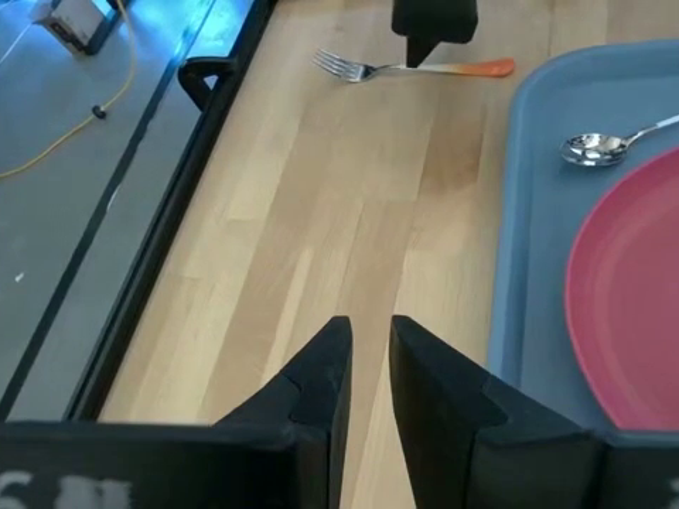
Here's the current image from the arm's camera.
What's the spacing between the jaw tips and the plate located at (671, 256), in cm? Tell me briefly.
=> 29.8 centimetres in a straight line.
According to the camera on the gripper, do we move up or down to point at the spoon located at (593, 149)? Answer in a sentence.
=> Go up to aim at the spoon located at (593, 149).
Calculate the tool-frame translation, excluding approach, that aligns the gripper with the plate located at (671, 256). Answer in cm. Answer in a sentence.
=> To line the gripper up with the plate located at (671, 256) in its own frame, it should move 22.3 centimetres to the right and 4.8 centimetres down.
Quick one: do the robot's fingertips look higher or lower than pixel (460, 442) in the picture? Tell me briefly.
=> The robot's fingertips are higher in the picture.
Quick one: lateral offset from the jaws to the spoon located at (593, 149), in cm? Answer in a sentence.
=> It's 19.9 centimetres to the right.
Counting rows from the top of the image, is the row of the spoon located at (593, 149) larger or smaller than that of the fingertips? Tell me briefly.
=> The row number is smaller for the spoon located at (593, 149).
